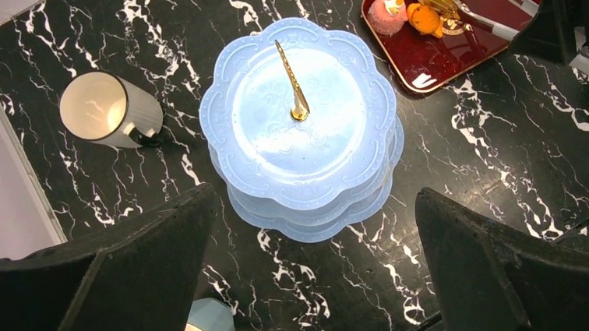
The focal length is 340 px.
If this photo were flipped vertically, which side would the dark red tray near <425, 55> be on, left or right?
right

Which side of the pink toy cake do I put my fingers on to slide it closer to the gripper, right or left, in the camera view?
right

